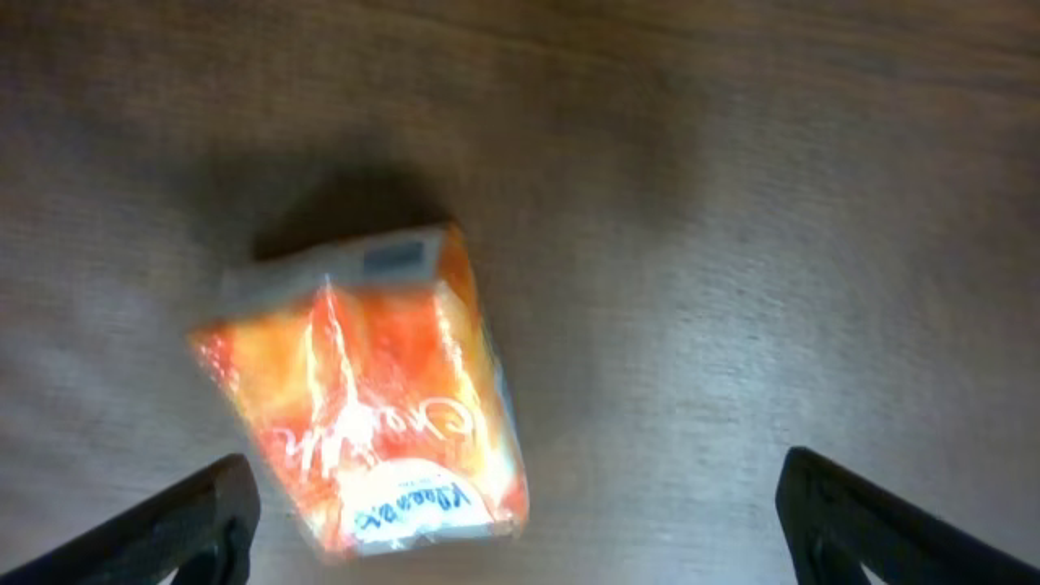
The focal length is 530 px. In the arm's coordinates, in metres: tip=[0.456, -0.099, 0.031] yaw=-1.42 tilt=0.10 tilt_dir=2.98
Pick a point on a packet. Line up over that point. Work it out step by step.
Packet: pixel (345, 350)
Where the gripper would land: (523, 343)
Gap right in the picture ≈ -0.032 m
Gap up in the picture ≈ 0.019 m
Picture right, in the arm's axes = (cos(yaw), sin(yaw)) = (cos(-1.42), sin(-1.42)) = (0.150, -0.989)
Picture up, in the arm's axes = (-sin(yaw), cos(yaw)) = (0.989, 0.150)
Move = gap right · picture right + gap up · picture up = -0.032 · (0.150, -0.989) + 0.019 · (0.989, 0.150) = (0.014, 0.034) m
Target = tip + move = (0.456, -0.099) + (0.014, 0.034) = (0.470, -0.065) m
Length of the move = √(0.014² + 0.034²) = 0.037 m
Lined up before moving (within 0.02 m)? 0.037 ≥ 0.02, so no
